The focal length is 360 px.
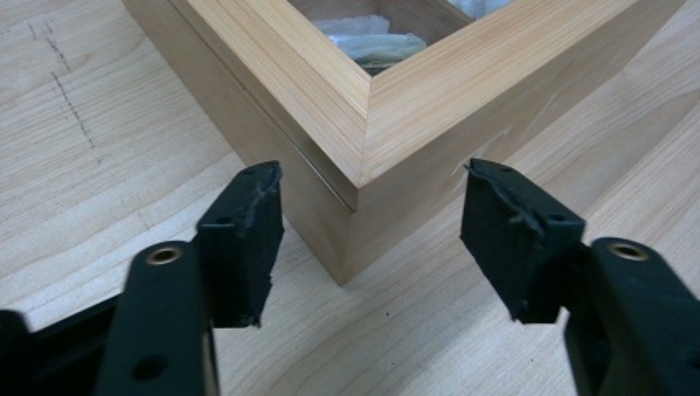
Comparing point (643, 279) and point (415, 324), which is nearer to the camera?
point (643, 279)

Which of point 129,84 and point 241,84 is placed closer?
point 241,84

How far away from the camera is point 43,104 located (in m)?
0.190

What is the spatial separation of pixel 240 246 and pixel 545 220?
0.063 m

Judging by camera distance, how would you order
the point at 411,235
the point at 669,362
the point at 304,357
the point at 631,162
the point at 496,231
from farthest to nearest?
the point at 631,162 → the point at 411,235 → the point at 304,357 → the point at 496,231 → the point at 669,362

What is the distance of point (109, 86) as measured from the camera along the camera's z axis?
19.8 cm

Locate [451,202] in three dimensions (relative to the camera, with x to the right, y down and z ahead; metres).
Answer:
(0.050, 0.002, 0.173)

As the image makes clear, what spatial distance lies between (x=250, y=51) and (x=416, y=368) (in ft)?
0.416

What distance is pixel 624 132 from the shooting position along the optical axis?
20.4 cm

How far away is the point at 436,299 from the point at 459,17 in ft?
0.385

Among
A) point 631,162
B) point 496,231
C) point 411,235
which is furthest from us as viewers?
point 631,162

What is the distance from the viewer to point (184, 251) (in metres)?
0.072

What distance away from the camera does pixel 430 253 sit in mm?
162

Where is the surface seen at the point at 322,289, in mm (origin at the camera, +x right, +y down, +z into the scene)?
(-11, 39, 152)

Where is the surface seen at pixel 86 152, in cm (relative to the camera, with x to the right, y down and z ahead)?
(-13.1, -2.2, 17.7)

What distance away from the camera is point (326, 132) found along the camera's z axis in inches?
3.33

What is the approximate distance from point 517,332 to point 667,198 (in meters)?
0.116

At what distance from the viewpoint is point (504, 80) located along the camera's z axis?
0.317 feet

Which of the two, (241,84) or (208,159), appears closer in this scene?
(241,84)

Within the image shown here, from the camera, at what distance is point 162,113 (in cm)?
19.1

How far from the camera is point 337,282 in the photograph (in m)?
0.152

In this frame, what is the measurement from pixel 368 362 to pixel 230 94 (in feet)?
0.372

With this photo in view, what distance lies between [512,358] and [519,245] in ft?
0.288
